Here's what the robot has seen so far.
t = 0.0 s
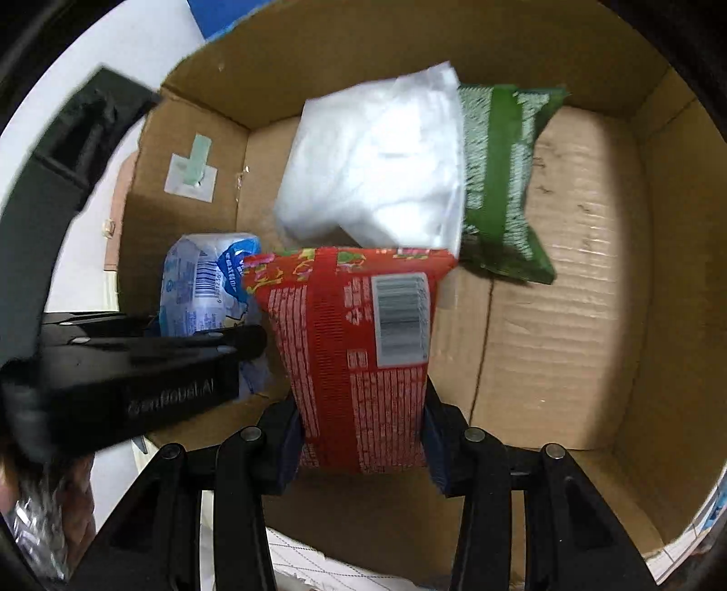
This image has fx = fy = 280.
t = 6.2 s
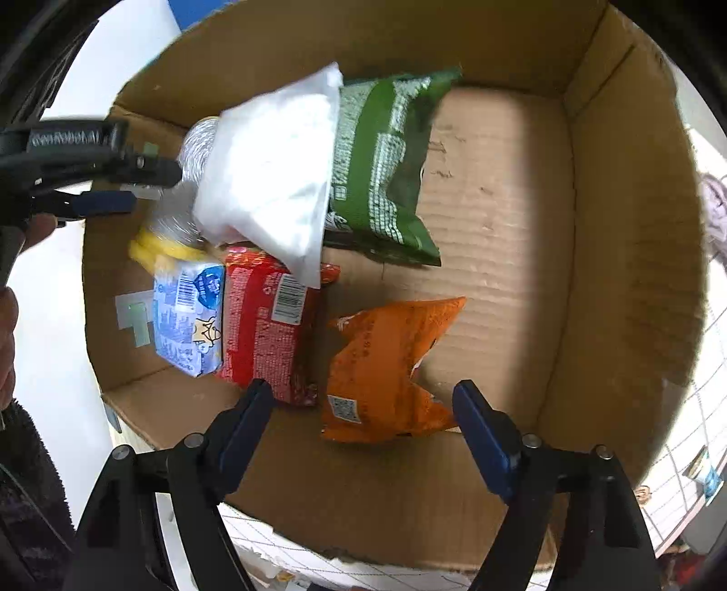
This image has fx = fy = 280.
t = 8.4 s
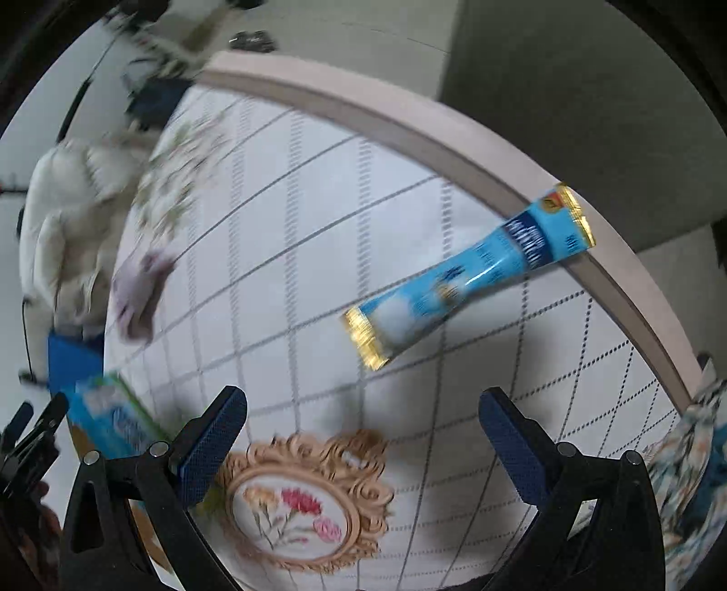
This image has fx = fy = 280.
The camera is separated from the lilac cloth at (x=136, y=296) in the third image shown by 22.6 cm.
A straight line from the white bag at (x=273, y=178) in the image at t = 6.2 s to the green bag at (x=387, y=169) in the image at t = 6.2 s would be 5.2 cm long.
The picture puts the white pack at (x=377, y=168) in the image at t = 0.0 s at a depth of 10.2 cm.
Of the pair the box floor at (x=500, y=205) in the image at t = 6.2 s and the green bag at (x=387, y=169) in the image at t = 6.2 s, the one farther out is the box floor.
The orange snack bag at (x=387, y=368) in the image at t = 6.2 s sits 11.6 cm from the camera.
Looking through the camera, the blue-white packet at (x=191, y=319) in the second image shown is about 18.8 cm away.
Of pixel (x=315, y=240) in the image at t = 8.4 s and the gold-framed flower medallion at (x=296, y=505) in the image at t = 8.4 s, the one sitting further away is the gold-framed flower medallion at (x=296, y=505) in the image at t = 8.4 s.
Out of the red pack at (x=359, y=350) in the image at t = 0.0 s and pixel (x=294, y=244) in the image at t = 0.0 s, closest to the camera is the red pack at (x=359, y=350) in the image at t = 0.0 s.
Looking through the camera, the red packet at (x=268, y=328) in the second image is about 16.2 cm away.
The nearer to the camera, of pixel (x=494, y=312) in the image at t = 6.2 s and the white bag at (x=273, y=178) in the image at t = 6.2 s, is the white bag at (x=273, y=178) in the image at t = 6.2 s.
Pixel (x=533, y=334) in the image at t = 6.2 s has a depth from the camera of 14.4 cm.
